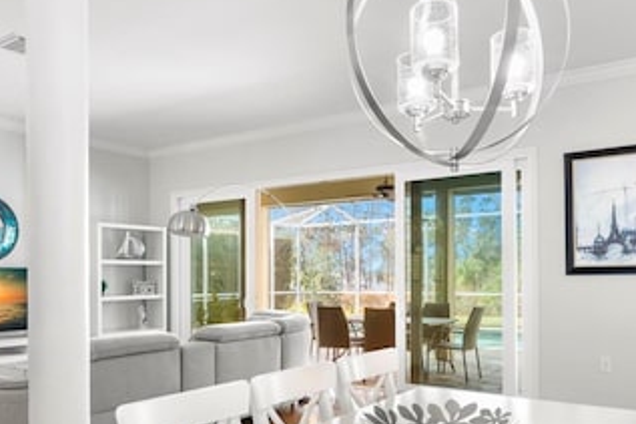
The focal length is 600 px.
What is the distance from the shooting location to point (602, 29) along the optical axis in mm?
3967

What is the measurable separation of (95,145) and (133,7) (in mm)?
3847

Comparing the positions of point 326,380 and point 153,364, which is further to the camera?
point 153,364

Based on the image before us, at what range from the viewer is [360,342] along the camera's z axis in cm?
679

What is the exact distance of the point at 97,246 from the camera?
6.91 metres

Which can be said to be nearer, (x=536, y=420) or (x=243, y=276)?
(x=536, y=420)

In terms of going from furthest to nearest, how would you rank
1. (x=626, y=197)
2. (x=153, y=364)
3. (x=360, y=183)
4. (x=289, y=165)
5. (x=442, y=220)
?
(x=360, y=183) > (x=289, y=165) > (x=442, y=220) > (x=626, y=197) > (x=153, y=364)

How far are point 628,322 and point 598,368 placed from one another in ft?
1.37

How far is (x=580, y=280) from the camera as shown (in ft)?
15.0

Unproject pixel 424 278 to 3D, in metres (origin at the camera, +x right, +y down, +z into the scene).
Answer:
(0.99, 0.62, 5.47)

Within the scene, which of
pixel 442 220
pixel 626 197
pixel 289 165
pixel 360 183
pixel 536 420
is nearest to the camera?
pixel 536 420

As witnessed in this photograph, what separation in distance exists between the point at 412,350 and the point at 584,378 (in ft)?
5.13

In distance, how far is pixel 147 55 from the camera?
177 inches

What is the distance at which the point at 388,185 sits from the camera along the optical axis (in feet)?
22.8

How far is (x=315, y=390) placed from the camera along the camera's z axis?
2.12 m

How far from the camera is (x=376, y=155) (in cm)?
582

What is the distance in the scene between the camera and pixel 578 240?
4.61 metres

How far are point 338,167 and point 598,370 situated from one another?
3.04m

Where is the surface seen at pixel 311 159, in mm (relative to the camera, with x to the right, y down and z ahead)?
(-54, -519, 6312)

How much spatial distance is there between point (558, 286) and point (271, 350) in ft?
7.65

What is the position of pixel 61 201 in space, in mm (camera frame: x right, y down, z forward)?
(-956, -29, 2281)

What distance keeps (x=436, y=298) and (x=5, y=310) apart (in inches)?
163

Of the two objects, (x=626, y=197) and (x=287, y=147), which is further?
(x=287, y=147)
